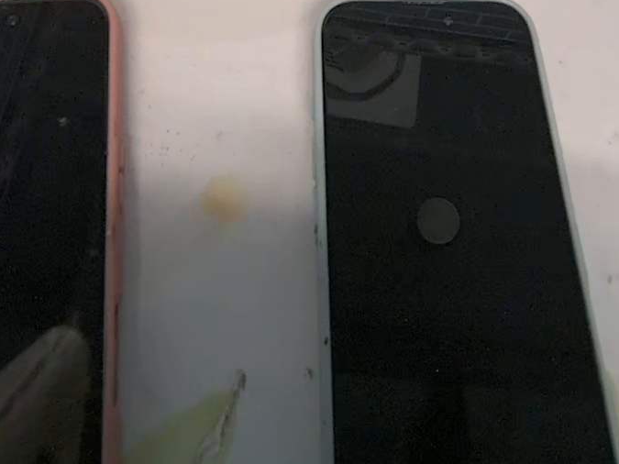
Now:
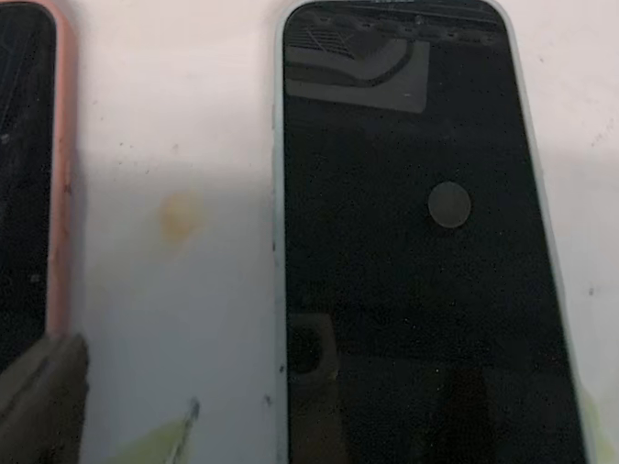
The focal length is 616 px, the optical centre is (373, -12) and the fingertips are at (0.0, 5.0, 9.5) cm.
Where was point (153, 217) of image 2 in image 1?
[199, 200]
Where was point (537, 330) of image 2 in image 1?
[561, 313]
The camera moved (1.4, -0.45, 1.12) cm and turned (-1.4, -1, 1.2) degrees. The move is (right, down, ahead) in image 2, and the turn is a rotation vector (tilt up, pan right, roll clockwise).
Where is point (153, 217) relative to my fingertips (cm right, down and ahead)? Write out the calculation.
In image 1: (199, 200)
Lens distortion: small
With the camera's turn undone = (199, 200) rotated by (1.4, 1, -1.2) degrees = (216, 186)
Disparity in x = 216 - 153 = 63 px
Pixels from centre = 216 - 373 = -157 px
Depth = (focal length * move right - pixels from centre * move ahead) / disparity = (616 * 1.4 - (-157) * 1.12) / 63 = (862.4 - (-175.84)) / 63 = 1038.24 / 63 = 16.5 cm
Right of the camera ≈ -5.9 cm
Down from the camera ≈ 5.7 cm
From the fingertips = (right, down, depth) - fingertips = (-5.9, 5.7, 16.5) - (0.0, 5.0, 9.5) = (-5.9, 0.7, 7.0) cm
If I closed now, would that point be between the fingertips? no
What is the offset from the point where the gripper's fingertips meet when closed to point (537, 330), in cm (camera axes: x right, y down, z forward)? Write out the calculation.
In image 1: (561, 313)
Lens distortion: small
With the camera's turn undone = (561, 313) rotated by (1.4, 1, -1.2) degrees = (577, 292)
Disparity in x = 577 - 537 = 40 px
Pixels from centre = 577 - 373 = 204 px
Depth = (focal length * move right - pixels from centre * move ahead) / disparity = (616 * 1.4 - 204 * 1.12) / 40 = (862.4 - 228.48) / 40 = 633.92 / 40 = 15.8 cm
Right of the camera ≈ 4.2 cm
Down from the camera ≈ 8.2 cm
From the fingertips = (right, down, depth) - fingertips = (4.2, 8.2, 15.8) - (0.0, 5.0, 9.5) = (4.2, 3.2, 6.3) cm
If I closed now, would that point be between the fingertips? no
